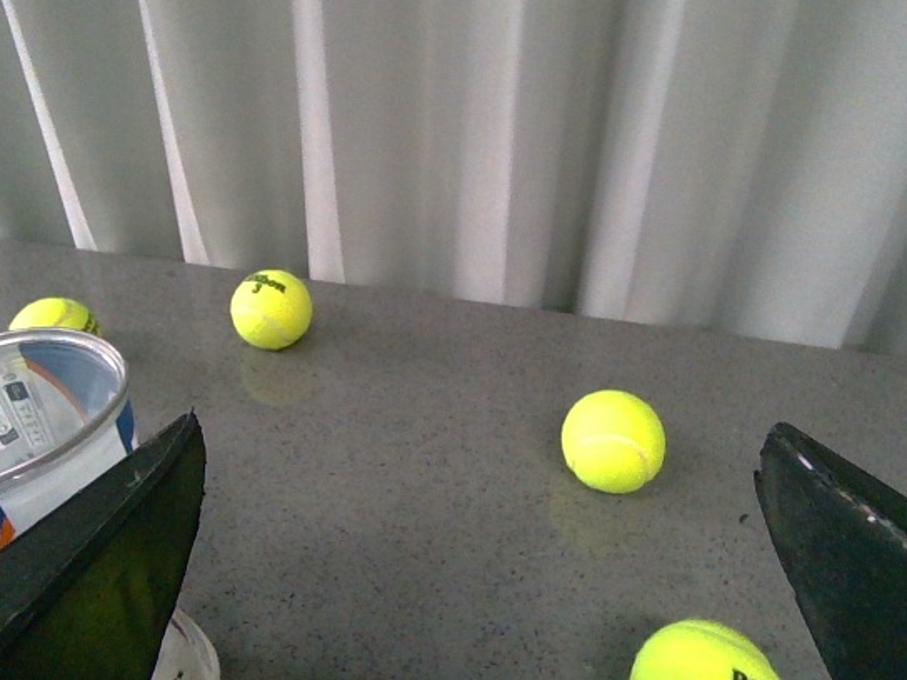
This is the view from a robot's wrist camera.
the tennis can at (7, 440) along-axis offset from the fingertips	11 centimeters
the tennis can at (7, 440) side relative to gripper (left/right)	Left
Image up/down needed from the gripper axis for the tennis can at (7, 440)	Down
